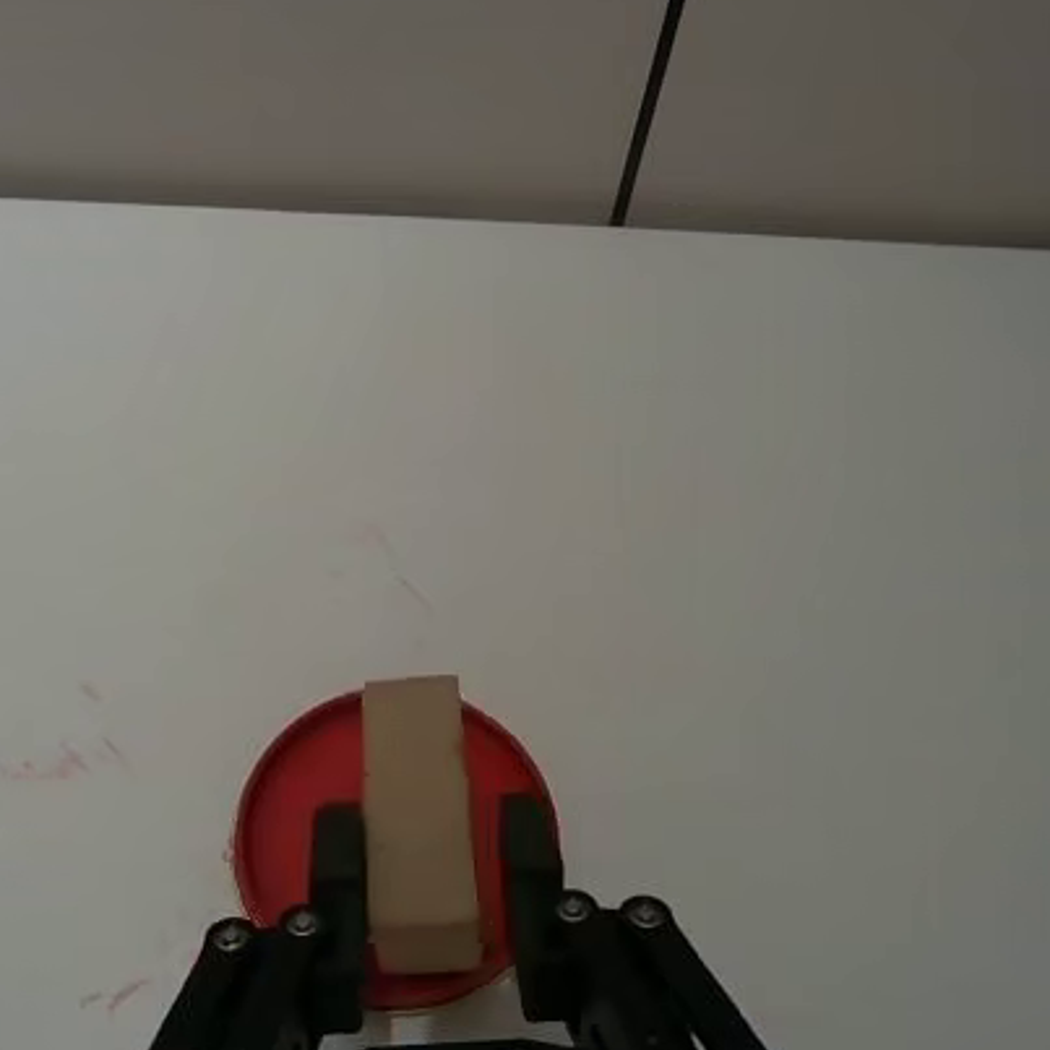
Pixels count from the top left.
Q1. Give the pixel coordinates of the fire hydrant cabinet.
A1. no fire hydrant cabinet in this image

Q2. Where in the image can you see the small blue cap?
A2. not in the image

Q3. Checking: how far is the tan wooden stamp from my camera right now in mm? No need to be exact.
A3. 172

